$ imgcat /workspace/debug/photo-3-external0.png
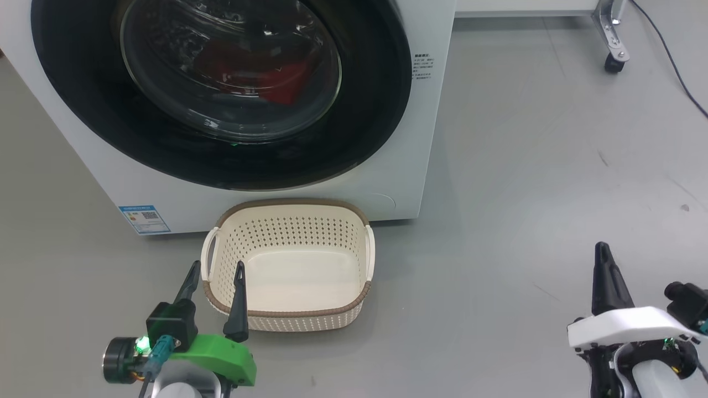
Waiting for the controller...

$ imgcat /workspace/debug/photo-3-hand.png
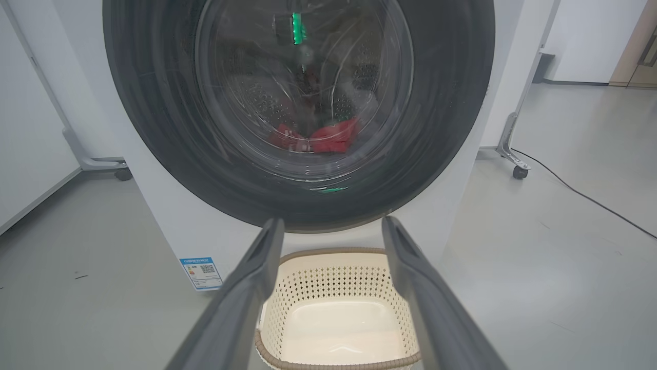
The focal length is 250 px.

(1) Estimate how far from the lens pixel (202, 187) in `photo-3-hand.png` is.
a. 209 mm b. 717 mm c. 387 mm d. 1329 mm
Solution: c
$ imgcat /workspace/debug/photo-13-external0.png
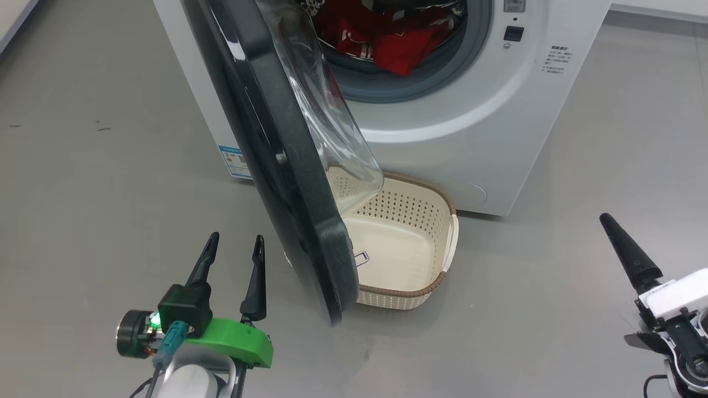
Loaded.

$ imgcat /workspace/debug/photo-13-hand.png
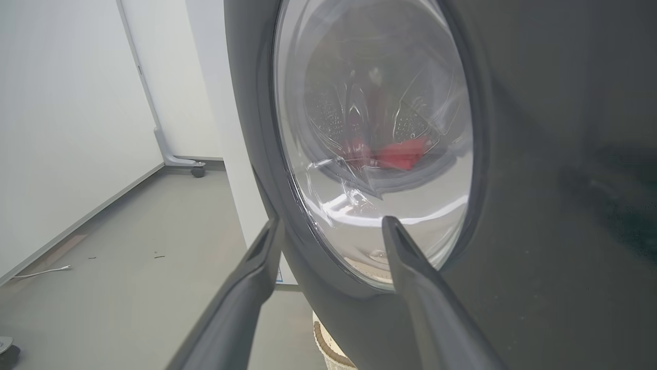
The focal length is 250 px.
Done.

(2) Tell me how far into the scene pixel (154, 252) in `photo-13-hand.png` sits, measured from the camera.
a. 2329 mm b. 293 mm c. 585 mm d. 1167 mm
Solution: c
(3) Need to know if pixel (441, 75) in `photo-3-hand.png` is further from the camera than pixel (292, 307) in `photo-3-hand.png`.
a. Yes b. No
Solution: b
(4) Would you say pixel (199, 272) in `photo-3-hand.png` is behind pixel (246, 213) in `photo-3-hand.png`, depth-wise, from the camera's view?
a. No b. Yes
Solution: b
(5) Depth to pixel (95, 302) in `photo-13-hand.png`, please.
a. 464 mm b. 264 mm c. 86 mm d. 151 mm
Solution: a
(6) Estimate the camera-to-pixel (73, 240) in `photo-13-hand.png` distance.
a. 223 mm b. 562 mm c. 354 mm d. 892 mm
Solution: b
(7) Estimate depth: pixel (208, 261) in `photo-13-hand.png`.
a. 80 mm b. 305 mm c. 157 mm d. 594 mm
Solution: d
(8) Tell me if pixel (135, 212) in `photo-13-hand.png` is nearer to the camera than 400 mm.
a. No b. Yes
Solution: a
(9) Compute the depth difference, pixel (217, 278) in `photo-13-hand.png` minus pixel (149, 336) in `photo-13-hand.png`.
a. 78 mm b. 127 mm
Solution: b
